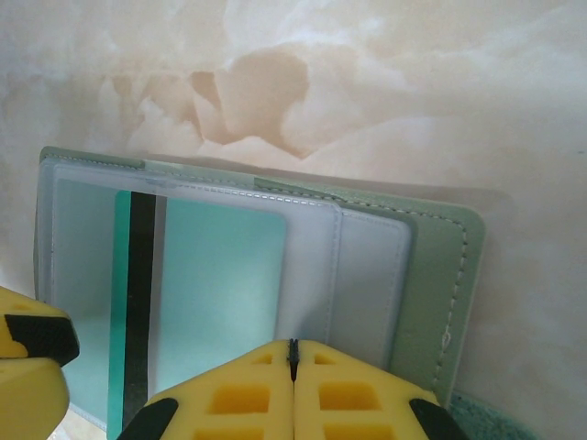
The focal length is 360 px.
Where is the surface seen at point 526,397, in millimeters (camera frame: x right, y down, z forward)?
(50, 37, 76)

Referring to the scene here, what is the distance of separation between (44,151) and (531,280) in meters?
0.17

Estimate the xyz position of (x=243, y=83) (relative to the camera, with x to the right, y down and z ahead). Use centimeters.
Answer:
(-1.4, -4.0, 10.2)

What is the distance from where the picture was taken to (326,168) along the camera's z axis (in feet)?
0.30

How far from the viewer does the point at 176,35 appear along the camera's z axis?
0.365 ft

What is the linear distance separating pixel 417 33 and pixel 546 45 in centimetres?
2.5

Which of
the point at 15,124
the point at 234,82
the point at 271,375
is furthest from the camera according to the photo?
the point at 15,124

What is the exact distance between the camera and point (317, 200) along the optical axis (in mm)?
90

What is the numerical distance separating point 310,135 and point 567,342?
7.2cm

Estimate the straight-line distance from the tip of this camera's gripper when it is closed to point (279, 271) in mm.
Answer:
23

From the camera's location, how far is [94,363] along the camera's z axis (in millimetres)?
132

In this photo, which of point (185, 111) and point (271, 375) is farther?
point (185, 111)

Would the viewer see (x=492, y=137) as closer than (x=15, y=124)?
Yes

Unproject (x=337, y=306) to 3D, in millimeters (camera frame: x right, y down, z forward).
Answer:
(11, 21, 90)

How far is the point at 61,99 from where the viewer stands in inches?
5.51

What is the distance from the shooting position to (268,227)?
0.314ft

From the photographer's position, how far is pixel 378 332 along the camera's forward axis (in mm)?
86

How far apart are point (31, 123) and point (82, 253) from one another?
66 mm

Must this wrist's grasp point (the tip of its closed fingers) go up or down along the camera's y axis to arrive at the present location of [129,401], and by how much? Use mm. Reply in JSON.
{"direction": "down", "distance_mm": 27}

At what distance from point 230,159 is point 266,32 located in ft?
0.12

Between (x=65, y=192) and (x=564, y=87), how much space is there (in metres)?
0.15

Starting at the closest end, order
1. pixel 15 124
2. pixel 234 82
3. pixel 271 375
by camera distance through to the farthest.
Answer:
pixel 271 375 → pixel 234 82 → pixel 15 124

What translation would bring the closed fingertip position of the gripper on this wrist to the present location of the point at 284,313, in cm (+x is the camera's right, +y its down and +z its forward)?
(-0.3, -1.1, 0.3)

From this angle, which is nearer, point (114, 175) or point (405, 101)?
point (405, 101)

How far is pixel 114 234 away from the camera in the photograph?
121mm

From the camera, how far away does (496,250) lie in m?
0.08

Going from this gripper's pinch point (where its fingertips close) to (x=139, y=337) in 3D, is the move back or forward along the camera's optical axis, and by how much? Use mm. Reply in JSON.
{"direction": "forward", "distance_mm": 27}
